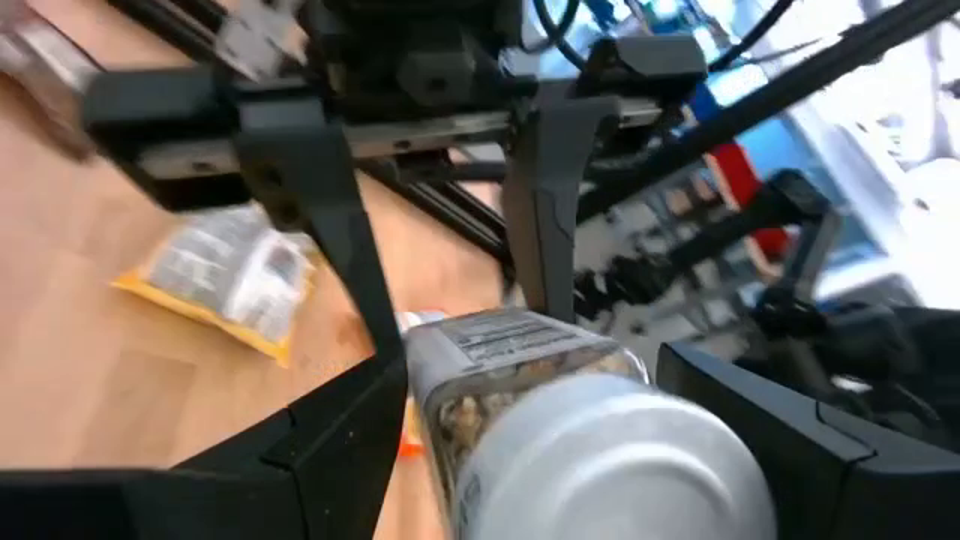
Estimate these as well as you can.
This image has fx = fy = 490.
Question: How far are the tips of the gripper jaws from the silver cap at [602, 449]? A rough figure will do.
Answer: 5 centimetres

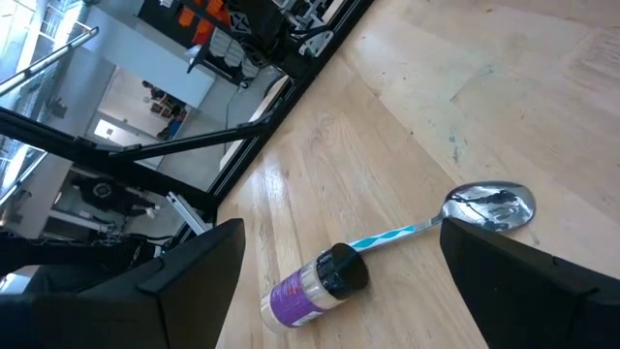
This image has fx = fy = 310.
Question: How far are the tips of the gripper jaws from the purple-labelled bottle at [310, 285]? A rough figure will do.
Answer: 18 centimetres

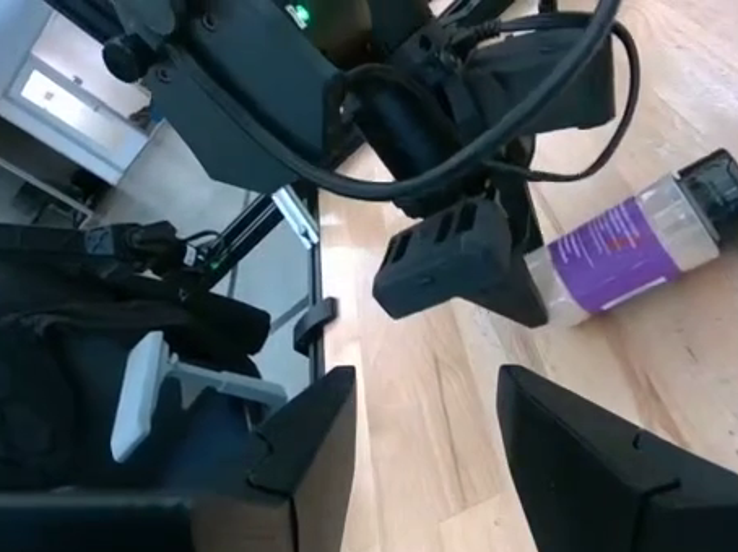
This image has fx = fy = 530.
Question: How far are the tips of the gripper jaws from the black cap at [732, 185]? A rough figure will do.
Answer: 21 centimetres

